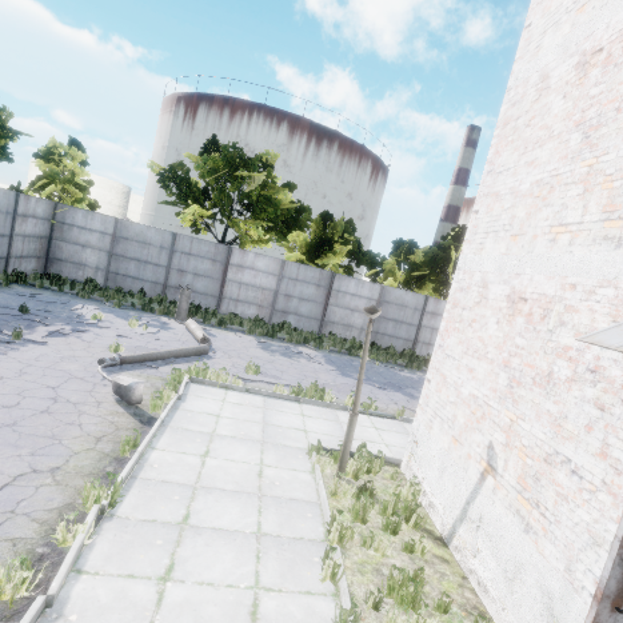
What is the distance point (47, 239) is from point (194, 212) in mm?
7521

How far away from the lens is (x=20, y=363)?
10.2 metres

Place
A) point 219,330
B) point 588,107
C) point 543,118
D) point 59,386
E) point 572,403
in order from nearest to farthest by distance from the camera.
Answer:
1. point 572,403
2. point 588,107
3. point 543,118
4. point 59,386
5. point 219,330

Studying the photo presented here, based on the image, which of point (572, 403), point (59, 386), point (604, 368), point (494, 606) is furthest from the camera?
point (59, 386)

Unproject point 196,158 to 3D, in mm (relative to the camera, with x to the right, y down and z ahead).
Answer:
(-6396, -8660, 25202)

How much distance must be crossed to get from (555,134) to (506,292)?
8.04ft

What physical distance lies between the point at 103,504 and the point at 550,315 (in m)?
6.29

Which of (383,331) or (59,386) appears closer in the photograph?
(59,386)

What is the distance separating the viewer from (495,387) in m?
6.21

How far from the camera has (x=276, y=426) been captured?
32.3ft

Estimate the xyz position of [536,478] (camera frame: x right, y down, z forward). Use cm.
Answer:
(275, 203, 492)

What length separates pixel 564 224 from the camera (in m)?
5.52

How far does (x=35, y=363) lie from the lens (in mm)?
10442

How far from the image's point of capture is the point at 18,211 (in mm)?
19647

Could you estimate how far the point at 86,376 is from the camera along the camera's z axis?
10.3 m

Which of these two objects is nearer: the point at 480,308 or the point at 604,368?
the point at 604,368

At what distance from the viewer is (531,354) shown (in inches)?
219

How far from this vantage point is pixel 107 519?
5.57 meters

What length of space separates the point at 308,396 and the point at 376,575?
6973 millimetres

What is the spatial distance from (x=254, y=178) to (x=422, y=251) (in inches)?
472

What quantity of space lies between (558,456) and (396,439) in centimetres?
627

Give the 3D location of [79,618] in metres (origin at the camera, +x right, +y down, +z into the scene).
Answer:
(-2.17, 2.91, 4.11)

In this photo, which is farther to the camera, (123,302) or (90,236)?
(90,236)
